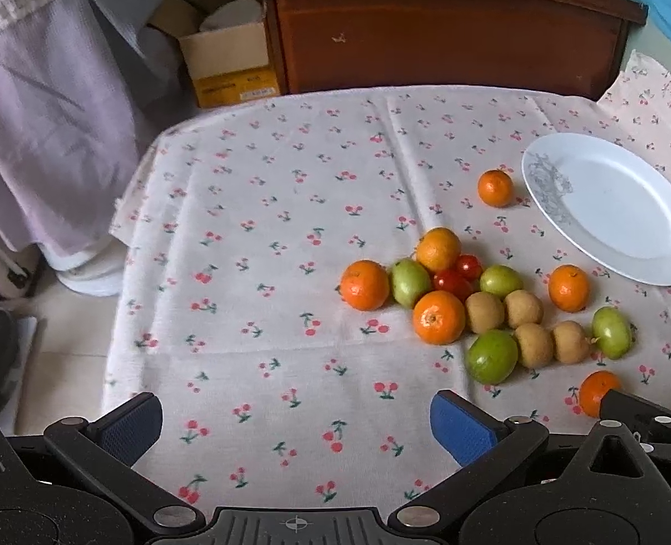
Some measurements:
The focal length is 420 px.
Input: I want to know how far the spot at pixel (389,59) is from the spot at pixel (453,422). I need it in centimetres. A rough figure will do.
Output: Close to 42 cm.
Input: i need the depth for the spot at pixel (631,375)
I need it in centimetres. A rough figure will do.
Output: It's 22 cm away.
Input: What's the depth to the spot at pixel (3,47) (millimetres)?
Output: 336 mm, roughly.
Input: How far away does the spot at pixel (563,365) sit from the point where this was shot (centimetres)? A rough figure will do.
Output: The camera is 24 cm from the spot at pixel (563,365).
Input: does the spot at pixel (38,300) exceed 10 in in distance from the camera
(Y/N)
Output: Y
